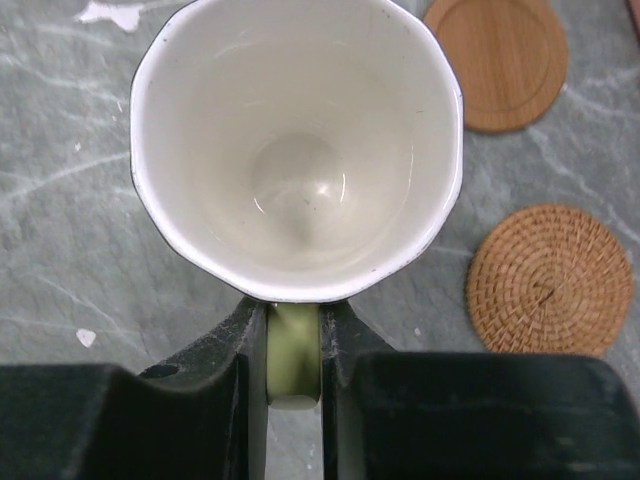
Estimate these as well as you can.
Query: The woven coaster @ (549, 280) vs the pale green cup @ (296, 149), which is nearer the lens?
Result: pale green cup
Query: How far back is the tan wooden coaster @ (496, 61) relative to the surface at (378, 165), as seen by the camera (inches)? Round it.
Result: 5
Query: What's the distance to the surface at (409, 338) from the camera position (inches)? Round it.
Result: 10
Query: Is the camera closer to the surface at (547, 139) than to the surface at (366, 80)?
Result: no
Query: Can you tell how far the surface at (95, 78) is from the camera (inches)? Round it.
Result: 9
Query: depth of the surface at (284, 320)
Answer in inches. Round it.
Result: 4
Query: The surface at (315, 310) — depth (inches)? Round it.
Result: 4
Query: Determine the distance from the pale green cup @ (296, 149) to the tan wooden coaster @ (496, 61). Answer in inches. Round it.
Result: 7
